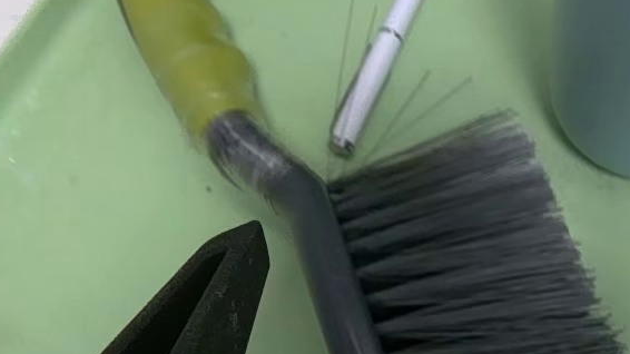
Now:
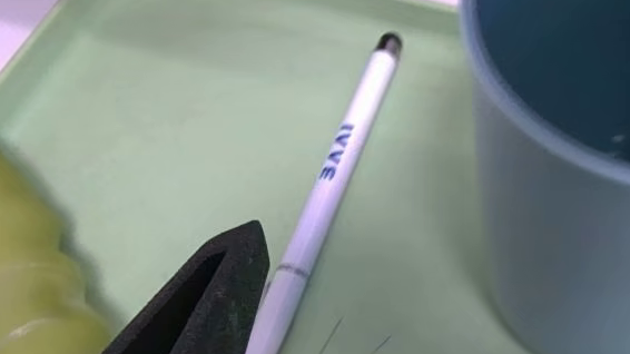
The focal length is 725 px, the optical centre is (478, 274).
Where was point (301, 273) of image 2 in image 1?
[398, 36]
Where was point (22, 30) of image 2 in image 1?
out of view
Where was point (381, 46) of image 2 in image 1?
out of view
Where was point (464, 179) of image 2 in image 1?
out of view
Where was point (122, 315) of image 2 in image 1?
[252, 62]
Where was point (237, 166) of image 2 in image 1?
out of view
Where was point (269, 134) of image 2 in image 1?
out of view
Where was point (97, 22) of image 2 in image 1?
out of view
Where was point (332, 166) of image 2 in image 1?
out of view
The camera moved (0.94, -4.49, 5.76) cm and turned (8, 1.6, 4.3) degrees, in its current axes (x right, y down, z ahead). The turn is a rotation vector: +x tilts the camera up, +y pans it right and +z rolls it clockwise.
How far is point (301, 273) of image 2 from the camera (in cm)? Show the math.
Match in image 1: (398, 36)
Lens distortion: small
Corrected for the turn = (398, 36) rotated by (-8, -1.6, -4.3) degrees = (367, 150)
Parallax in y = 150 - 273 = -123 px
Pixels from centre = 150 - 274 = -124 px
Depth = (focal length × move down - pixels from centre × move ahead) / parallax = (725 × (-4.49) - (-124) × 5.76) / (-123) = (-3255.25 - (-714.24)) / (-123) = -2541.01 / (-123) = 20.7 cm
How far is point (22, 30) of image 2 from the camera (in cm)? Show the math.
Match in image 1: out of view, so can't triangulate
Depth ≈ 26.2 cm
